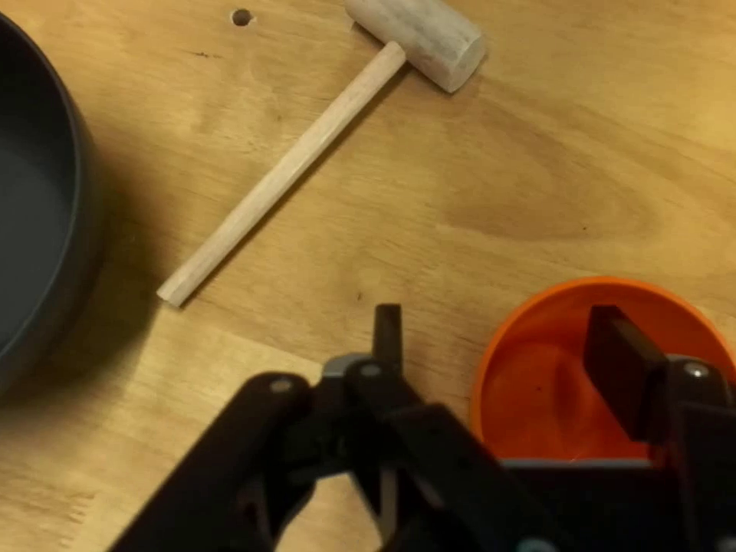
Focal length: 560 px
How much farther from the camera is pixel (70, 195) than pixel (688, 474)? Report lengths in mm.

approximately 171 mm

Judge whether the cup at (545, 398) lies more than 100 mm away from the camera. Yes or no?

yes

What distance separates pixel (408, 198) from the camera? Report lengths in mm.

approximately 256 mm

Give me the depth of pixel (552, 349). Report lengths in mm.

approximately 232 mm

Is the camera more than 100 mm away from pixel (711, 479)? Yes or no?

no

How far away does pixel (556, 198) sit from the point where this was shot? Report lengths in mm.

approximately 254 mm

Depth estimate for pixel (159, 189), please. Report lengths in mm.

approximately 262 mm

